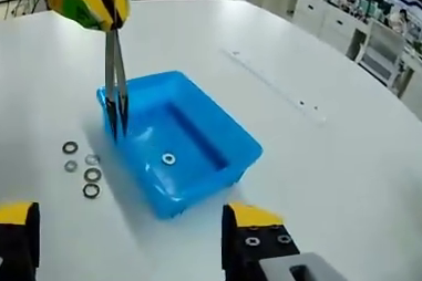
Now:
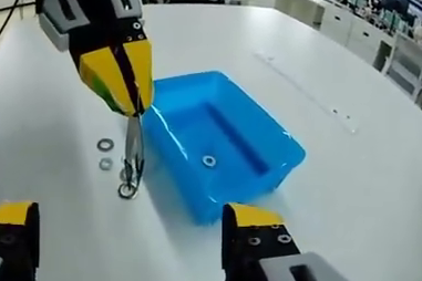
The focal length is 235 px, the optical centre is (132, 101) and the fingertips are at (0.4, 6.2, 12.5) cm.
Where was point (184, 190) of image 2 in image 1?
[145, 189]
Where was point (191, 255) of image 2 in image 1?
[155, 250]
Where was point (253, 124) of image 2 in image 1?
[212, 121]
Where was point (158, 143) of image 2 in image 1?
[120, 143]
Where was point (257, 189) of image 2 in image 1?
[217, 184]
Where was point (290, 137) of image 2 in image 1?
[247, 133]
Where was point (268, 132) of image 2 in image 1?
[226, 128]
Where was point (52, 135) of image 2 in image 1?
[21, 141]
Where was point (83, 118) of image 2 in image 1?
[49, 123]
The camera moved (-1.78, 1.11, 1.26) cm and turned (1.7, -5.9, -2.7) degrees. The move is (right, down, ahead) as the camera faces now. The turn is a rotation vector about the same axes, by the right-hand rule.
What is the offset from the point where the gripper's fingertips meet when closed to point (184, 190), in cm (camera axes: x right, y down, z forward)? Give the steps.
Match in image 1: (145, 189)
Lens distortion: too large to triangulate
Estimated depth ≈ 20.3 cm
Right of the camera ≈ 4.8 cm
Down from the camera ≈ 8.3 cm
Offset = (right, down, depth) - fingertips = (4.8, 8.3, 20.3) - (0.4, 6.2, 12.5) = (4.4, 2.1, 7.8) cm
If I closed now, would that point be between the fingertips? no
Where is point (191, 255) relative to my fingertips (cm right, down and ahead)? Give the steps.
Match in image 1: (155, 250)
Lens distortion: too large to triangulate
Estimated depth ≈ 16.1 cm
Right of the camera ≈ 4.9 cm
Down from the camera ≈ 12.8 cm
Offset = (right, down, depth) - fingertips = (4.9, 12.8, 16.1) - (0.4, 6.2, 12.5) = (4.5, 6.6, 3.6) cm
If I closed now, would that point be between the fingertips? no
